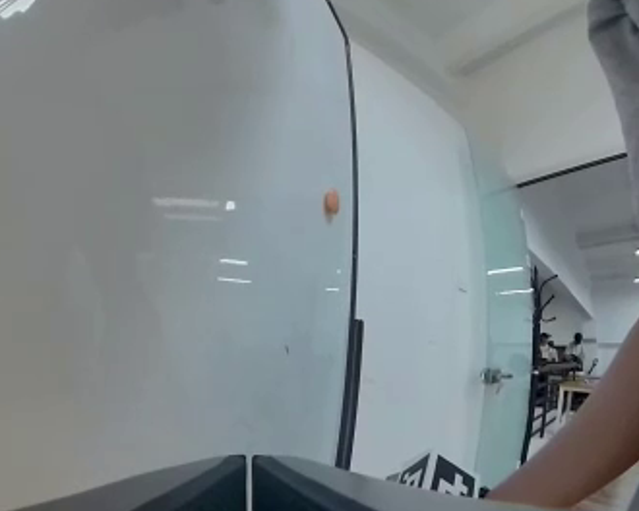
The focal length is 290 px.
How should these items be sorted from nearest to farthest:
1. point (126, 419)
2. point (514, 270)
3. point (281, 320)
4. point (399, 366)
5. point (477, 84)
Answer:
point (126, 419)
point (281, 320)
point (399, 366)
point (514, 270)
point (477, 84)

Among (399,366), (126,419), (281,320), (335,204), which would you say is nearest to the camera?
(126,419)

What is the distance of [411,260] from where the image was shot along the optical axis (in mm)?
1206

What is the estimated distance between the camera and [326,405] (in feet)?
1.085

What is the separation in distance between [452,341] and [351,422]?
1.082m

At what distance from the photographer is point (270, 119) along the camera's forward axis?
0.843ft

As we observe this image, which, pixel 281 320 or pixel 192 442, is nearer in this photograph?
pixel 192 442

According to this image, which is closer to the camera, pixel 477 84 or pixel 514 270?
pixel 514 270

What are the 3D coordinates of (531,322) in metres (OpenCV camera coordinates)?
(1.546, 0.413, 1.918)

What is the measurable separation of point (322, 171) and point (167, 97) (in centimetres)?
21.2

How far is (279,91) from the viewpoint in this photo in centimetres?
28.1

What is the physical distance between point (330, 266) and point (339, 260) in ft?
0.117

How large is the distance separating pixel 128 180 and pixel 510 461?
2.397 metres

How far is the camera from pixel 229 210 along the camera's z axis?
19.8 centimetres

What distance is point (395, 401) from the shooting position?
3.319ft

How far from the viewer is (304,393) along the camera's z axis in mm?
279

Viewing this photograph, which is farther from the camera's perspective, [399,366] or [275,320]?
[399,366]

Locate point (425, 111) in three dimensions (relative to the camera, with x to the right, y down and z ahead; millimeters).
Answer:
(598, -808, 1606)

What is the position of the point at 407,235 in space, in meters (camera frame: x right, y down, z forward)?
(0.360, -0.087, 1.221)

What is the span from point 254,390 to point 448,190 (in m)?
1.570

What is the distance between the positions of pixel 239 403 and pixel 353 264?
0.298 meters

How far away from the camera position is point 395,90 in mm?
1473

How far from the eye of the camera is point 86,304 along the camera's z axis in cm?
11.5
